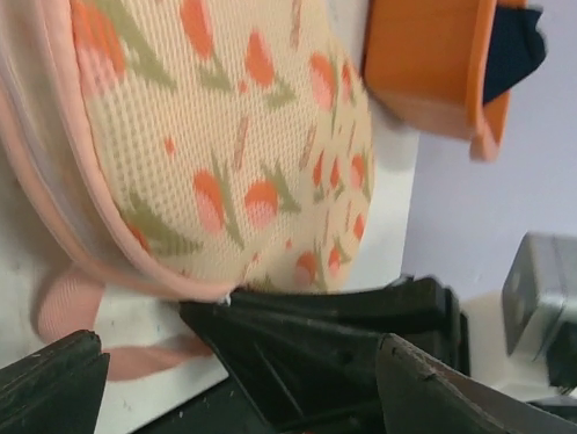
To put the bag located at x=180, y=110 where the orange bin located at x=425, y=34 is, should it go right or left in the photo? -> right
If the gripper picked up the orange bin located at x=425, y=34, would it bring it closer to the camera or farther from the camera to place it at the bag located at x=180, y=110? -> closer
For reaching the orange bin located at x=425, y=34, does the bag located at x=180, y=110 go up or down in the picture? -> up
